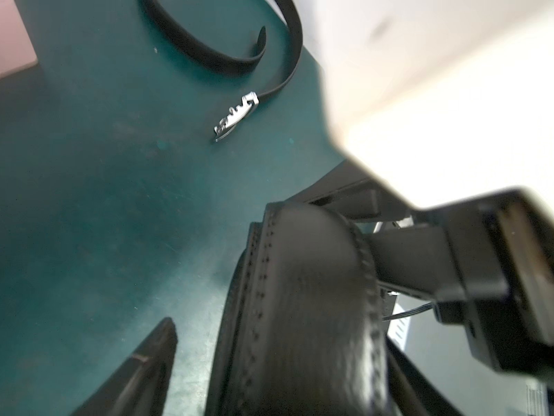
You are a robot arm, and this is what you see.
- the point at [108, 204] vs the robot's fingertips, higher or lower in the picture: higher
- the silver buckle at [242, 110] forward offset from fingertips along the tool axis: 29.1 cm
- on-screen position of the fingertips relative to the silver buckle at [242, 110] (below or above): below
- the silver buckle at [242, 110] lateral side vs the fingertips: left
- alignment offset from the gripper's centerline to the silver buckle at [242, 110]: 2.1 cm to the left and 4.9 cm up
